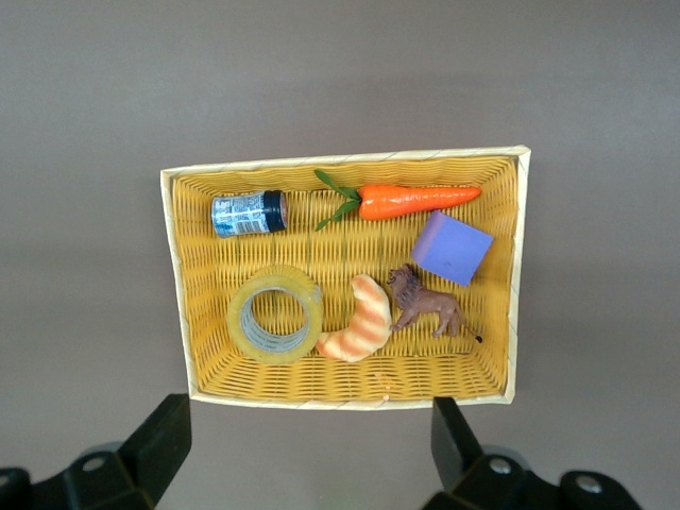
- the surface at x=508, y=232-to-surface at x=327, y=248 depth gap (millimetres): 68
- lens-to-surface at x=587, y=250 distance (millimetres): 502
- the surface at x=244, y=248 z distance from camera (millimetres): 518
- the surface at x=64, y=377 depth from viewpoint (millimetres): 566
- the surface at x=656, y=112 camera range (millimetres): 466
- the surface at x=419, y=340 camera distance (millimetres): 529
